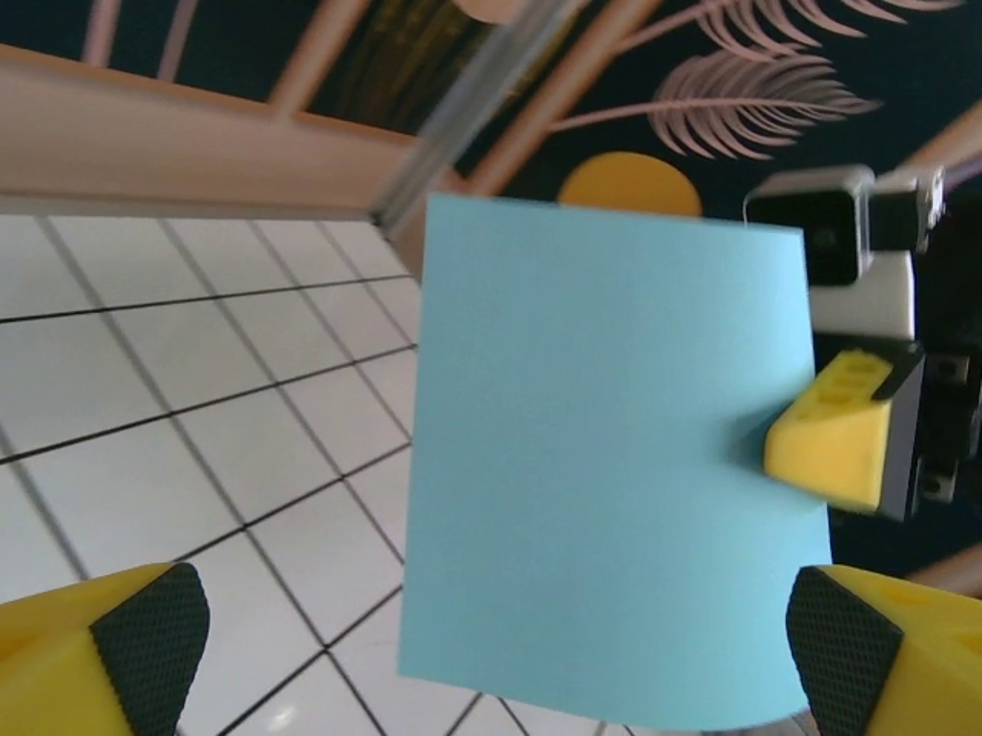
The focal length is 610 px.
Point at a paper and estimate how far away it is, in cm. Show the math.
Position in the image: (608, 551)
Edges: (414, 453), (765, 475)
Span in the image = √((765 − 414)² + (475 − 453)²) = 352 px
Physical span ≈ 11.7 cm
Distance = focal length × physical span ÷ span in the image = 610 × 11.7 ÷ 352 = 20.3 cm
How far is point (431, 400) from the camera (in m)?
0.205
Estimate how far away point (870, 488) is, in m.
0.188
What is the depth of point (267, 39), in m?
0.532
